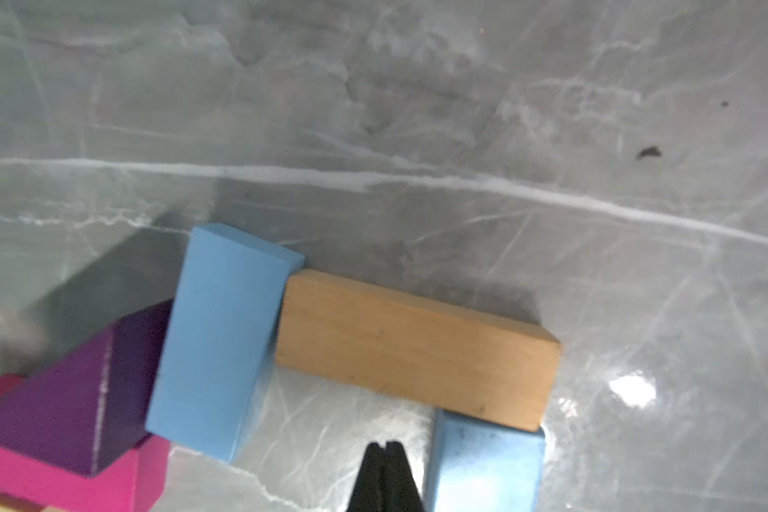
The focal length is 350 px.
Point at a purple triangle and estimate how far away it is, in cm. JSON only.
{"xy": [72, 419], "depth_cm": 8.9}
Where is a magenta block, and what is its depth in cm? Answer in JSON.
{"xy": [116, 496], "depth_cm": 10.8}
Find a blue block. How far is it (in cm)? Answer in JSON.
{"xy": [485, 460], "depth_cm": 9.5}
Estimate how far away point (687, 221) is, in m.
0.099
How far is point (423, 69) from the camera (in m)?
0.100
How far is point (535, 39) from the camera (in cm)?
9.7
